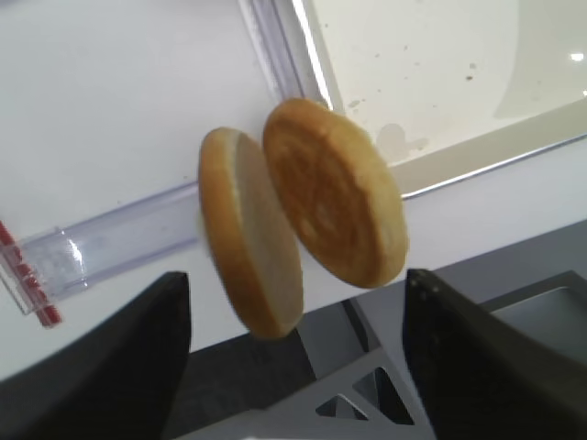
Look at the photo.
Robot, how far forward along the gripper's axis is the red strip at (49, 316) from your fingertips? Roughly 11.4 centimeters.
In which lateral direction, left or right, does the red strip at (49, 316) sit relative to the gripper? Left.
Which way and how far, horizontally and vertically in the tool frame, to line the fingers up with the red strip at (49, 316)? 13.9 centimeters to the left / 8.6 centimeters down.
